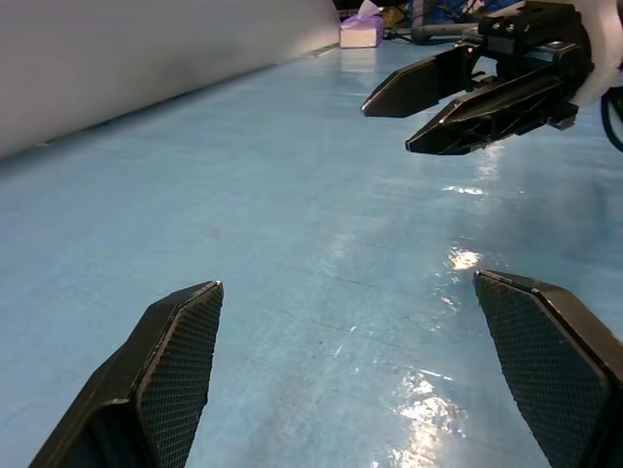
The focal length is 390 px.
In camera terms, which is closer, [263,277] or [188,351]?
[188,351]

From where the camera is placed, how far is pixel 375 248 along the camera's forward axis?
24.4 centimetres

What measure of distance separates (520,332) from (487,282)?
0.019 m

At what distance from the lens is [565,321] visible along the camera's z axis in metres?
0.070

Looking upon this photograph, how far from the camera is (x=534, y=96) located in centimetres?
16.9

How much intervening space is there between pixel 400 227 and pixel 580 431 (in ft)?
0.663

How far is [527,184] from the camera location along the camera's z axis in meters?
0.296

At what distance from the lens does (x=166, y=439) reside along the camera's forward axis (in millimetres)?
70

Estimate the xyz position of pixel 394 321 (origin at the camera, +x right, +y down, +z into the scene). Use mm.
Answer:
(42, 39, 191)

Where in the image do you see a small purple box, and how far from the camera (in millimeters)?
[363, 30], 896 millimeters

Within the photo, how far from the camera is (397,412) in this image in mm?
151

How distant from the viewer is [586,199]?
0.891ft

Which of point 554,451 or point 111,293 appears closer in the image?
point 554,451

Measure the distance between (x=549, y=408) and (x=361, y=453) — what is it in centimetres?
8.5

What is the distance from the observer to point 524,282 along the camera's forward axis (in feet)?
0.276

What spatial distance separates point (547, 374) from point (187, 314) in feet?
0.242

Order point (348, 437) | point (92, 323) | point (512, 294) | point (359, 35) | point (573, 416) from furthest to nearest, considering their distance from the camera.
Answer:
point (359, 35)
point (92, 323)
point (348, 437)
point (512, 294)
point (573, 416)

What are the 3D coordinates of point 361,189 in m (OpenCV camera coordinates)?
(0.041, -0.044, 0.313)
